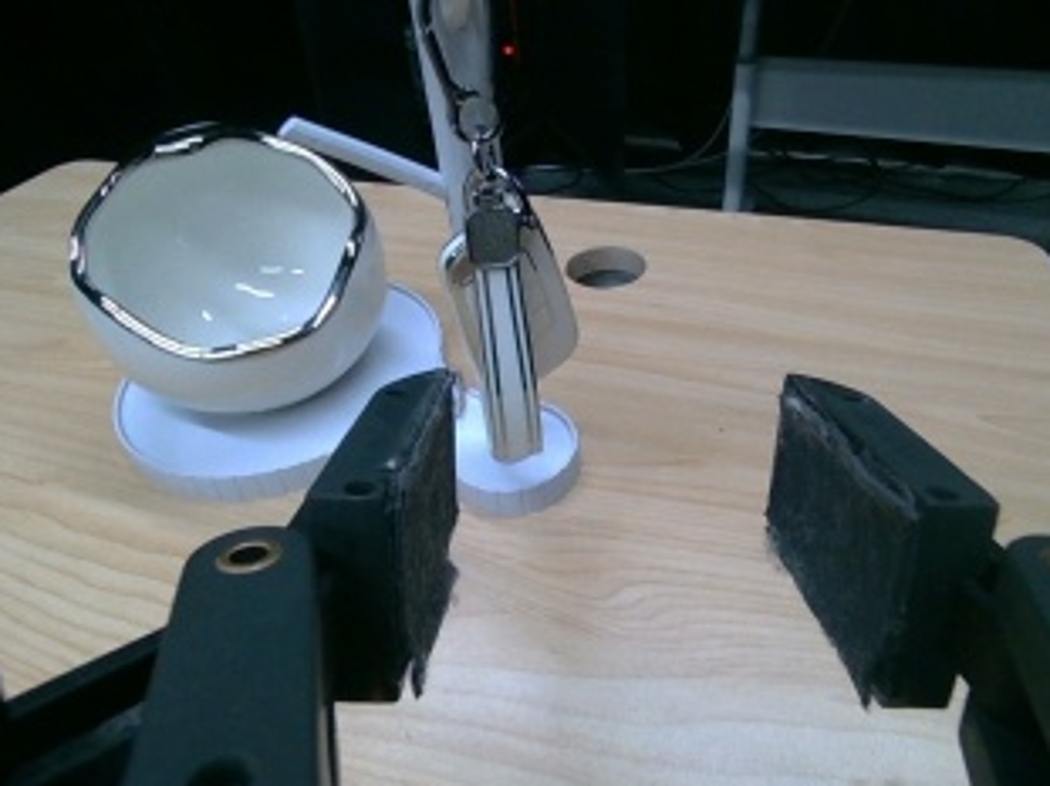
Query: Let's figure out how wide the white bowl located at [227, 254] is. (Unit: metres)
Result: 0.124 metres
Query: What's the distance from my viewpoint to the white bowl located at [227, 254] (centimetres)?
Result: 37.4 centimetres
